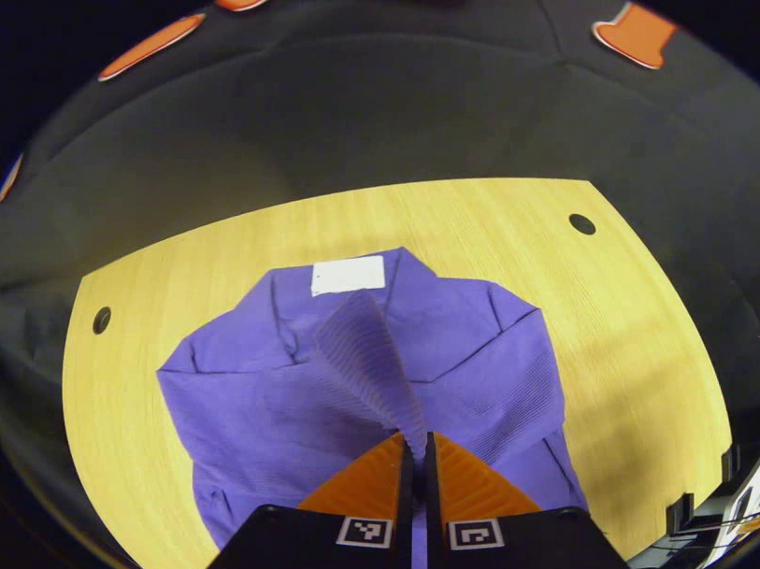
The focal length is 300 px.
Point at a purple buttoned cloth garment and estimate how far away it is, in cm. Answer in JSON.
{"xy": [310, 373], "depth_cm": 30.3}
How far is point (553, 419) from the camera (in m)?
0.27
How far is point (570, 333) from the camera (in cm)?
35.9
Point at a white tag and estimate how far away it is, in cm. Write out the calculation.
Pixel: (356, 273)
Edge pixels: (311, 279), (384, 271)
Size in the image = √((384 − 311)² + (279 − 271)²) = 73 px
True size ≈ 9.4 cm
Distance = focal length × true size ÷ size in the image = 300 × 9.4 ÷ 73 = 38.6 cm
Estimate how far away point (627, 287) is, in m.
0.41
